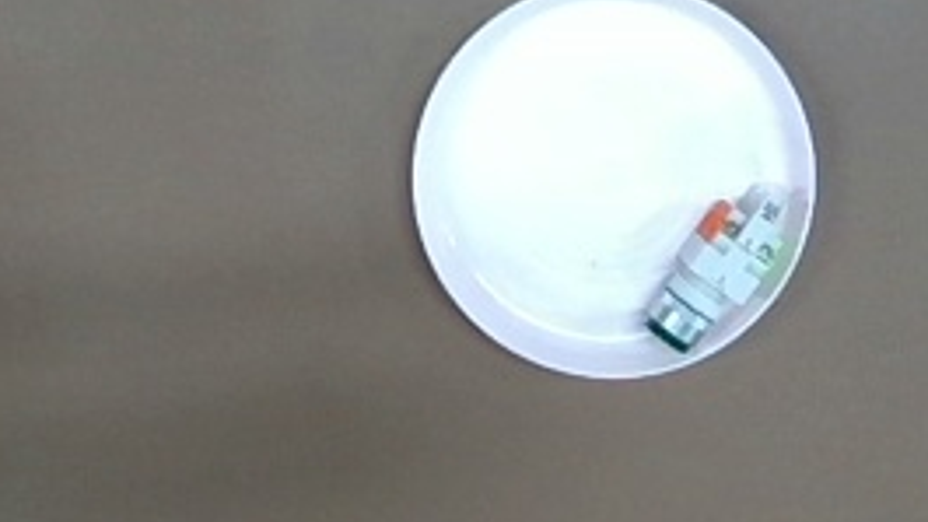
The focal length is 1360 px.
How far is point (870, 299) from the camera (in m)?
0.637
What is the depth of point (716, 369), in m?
0.641
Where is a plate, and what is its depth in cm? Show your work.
Pixel: (614, 106)
Endpoints: (414, 178), (814, 178)
Size in pixels = 814 − 414 = 400 px
Real size ≈ 18.4 cm
Depth = focal length × real size ÷ size in pixels = 1360 × 18.4 ÷ 400 = 62.6 cm
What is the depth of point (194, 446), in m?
0.654
